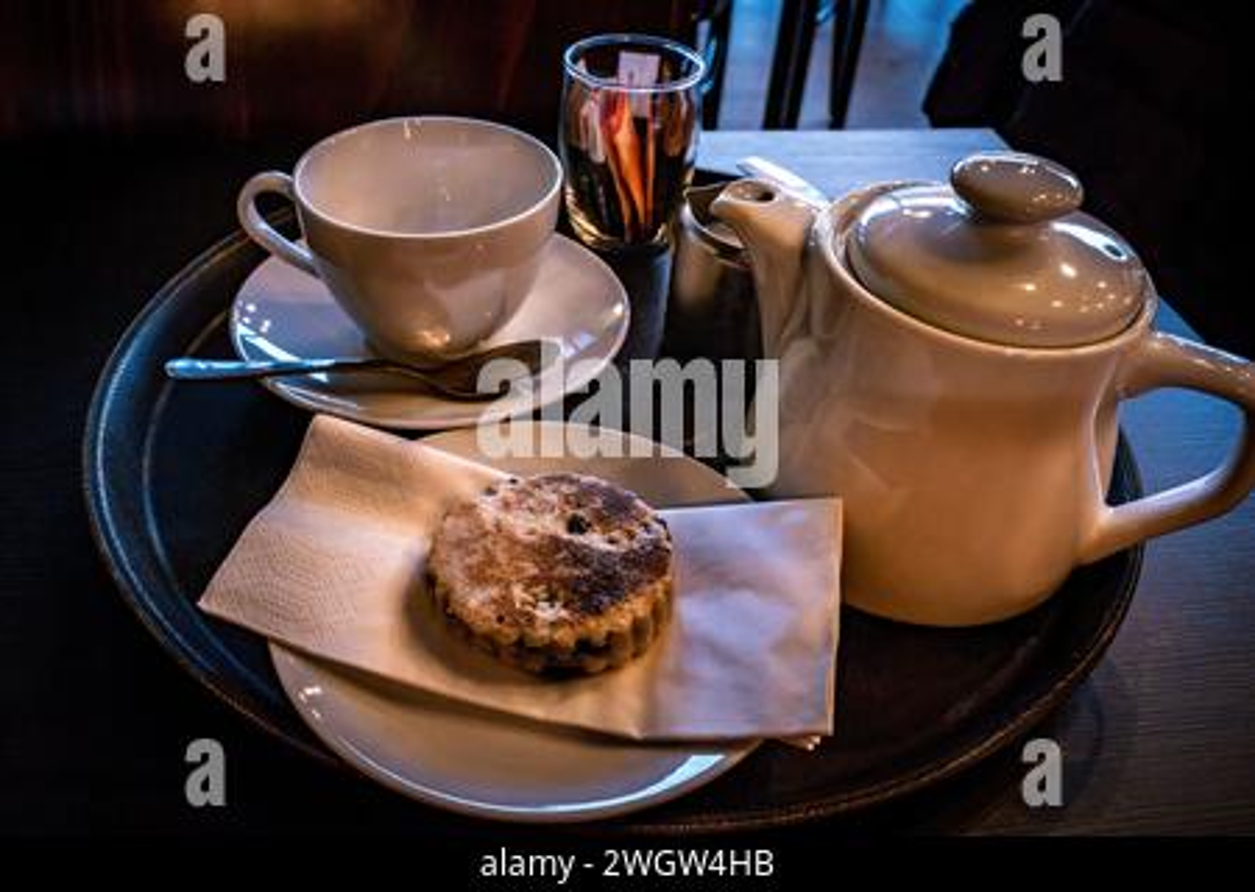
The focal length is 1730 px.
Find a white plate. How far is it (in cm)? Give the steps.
Location: (495, 740)
Opposite edges: (377, 779), (746, 500)
Apparent size = √((746 − 377)² + (779 − 500)²) = 463 px
Real size ≈ 13.5 cm
Distance from the camera = focal length × real size ÷ apparent size = 1730 × 13.5 ÷ 463 = 50.4 cm
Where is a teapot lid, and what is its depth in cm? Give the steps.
Location: (999, 255)
Opposite edges: (854, 227), (1147, 285)
Apparent size = √((1147 − 854)² + (285 − 227)²) = 299 px
Real size ≈ 9.0 cm
Distance from the camera = focal length × real size ÷ apparent size = 1730 × 9.0 ÷ 299 = 52.1 cm
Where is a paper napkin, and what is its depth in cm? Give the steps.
Location: (397, 628)
Opposite edges: (235, 544), (832, 650)
Apparent size = √((832 − 235)² + (650 − 544)²) = 606 px
Real size ≈ 19.0 cm
Distance from the camera = focal length × real size ÷ apparent size = 1730 × 19.0 ÷ 606 = 54.2 cm
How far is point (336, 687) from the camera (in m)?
0.515
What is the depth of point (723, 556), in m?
0.559
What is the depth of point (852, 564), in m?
0.564
